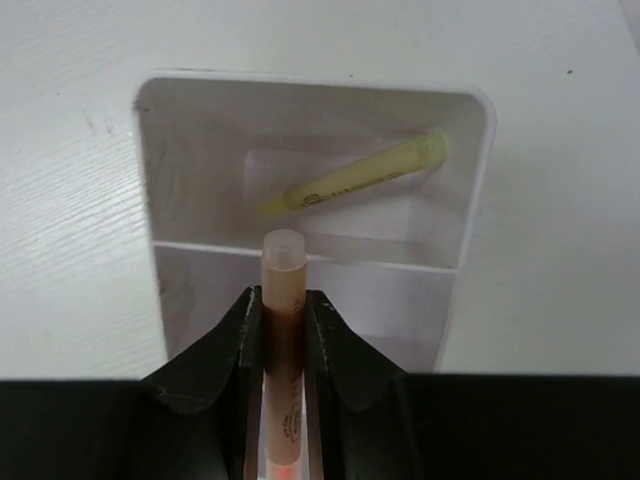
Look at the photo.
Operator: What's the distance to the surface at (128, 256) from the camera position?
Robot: about 0.27 metres
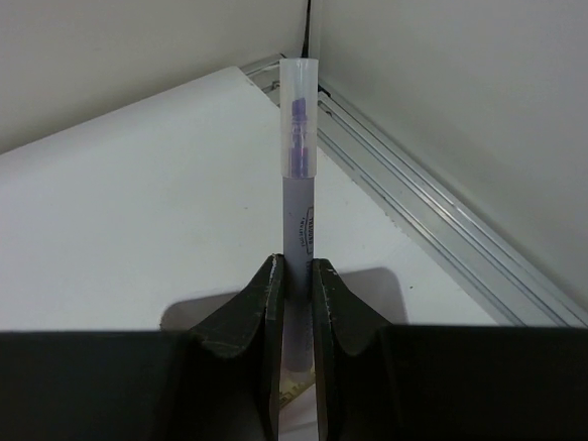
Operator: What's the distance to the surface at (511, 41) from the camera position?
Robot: about 0.30 metres
